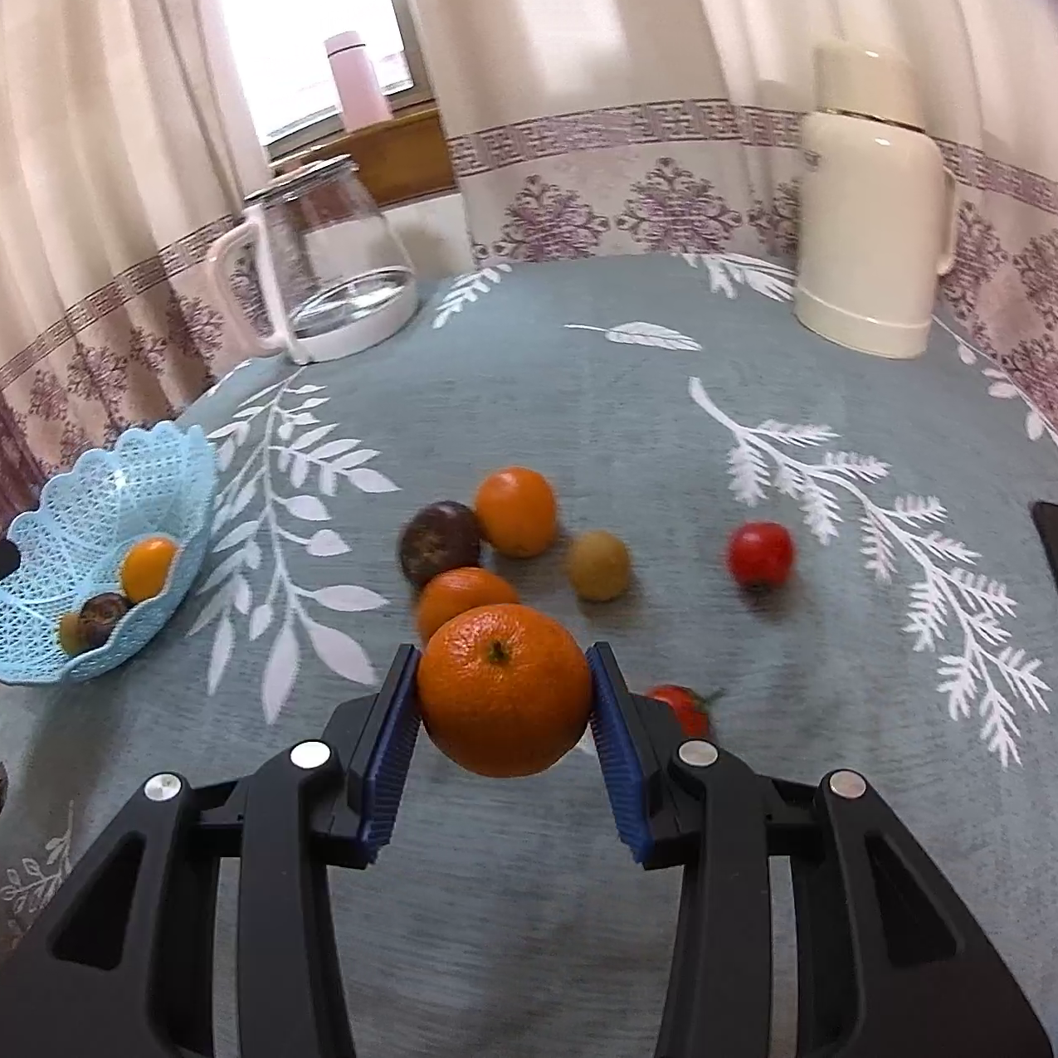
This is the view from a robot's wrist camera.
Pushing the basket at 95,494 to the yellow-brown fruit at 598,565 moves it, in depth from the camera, closer
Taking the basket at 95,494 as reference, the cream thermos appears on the right side in the photo.
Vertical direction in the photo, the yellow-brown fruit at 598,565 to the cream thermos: up.
